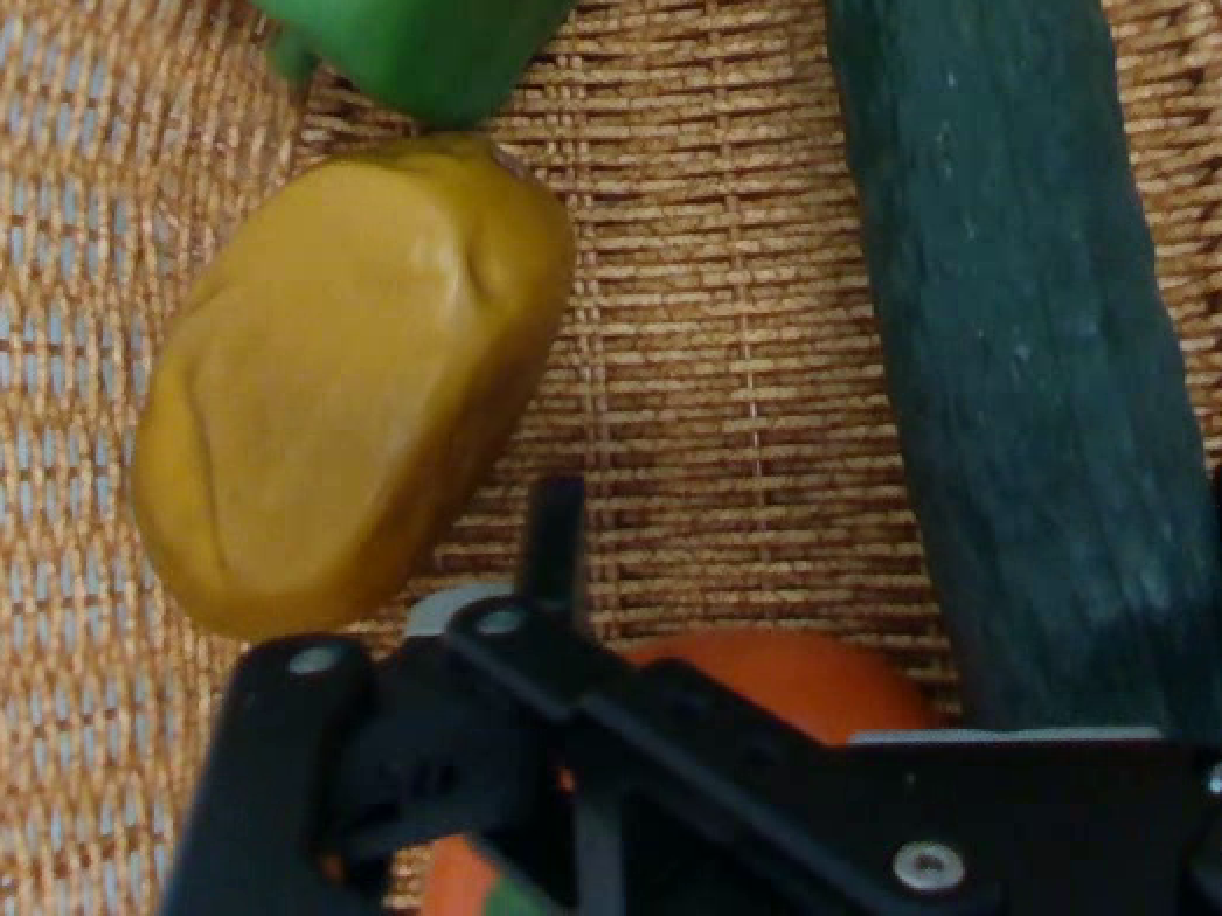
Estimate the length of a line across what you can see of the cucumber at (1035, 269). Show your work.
Real size ~ 3.8 cm
Endpoints: (874, 303), (1151, 246)
Size in the image = sqrt((1151 - 874)**2 + (303 - 246)**2) = 283 px
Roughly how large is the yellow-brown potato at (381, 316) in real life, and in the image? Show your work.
Real size ~ 8.5 cm
Endpoints: (186, 609), (494, 149)
Size in the image = sqrt((494 - 186)**2 + (609 - 149)**2) = 554 px
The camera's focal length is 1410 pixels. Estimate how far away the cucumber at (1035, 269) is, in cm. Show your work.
Depth = focal length * real size / size in the image = 1410 * 3.8 / 283 = 18.9 cm
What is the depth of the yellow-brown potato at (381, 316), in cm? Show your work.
Depth = focal length * real size / size in the image = 1410 * 8.5 / 554 = 21.6 cm
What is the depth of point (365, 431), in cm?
20.6
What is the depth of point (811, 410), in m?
0.237
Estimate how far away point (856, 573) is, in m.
0.232
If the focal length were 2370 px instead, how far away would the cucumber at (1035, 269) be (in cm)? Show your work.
Depth = focal length * real size / size in the image = 2370 * 3.8 / 283 = 31.8 cm
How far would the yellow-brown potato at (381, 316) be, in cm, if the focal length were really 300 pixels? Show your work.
Depth = focal length * real size / size in the image = 300 * 8.5 / 554 = 4.6 cm
